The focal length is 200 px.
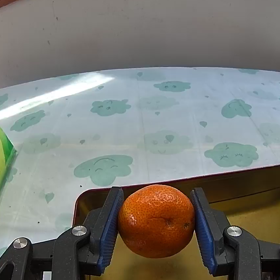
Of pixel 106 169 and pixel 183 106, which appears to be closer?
pixel 106 169

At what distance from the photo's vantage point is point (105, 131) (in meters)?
0.280

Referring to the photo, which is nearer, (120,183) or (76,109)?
(120,183)

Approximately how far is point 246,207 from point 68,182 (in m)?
0.196

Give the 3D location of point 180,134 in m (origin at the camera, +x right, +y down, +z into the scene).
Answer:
(0.055, -0.008, 0.267)

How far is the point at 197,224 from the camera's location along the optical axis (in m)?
0.094

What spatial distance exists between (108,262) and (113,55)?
1.731 feet

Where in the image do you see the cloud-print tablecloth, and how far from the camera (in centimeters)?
(188,121), 28.6 centimeters

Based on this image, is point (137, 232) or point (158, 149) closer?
point (137, 232)

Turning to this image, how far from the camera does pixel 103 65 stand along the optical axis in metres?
0.538

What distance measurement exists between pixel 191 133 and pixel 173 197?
18.2cm

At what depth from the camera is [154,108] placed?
313 mm

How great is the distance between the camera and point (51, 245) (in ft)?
0.246

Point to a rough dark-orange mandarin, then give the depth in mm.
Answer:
(157, 221), 90 mm

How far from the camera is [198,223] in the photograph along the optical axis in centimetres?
9.3

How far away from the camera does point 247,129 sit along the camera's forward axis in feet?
0.869

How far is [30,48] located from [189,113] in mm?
502

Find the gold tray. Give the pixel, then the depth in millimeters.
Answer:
[247, 190], 175 millimeters

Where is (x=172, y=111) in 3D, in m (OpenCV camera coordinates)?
(0.050, -0.043, 0.304)

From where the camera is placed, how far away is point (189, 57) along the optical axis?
51.1 centimetres
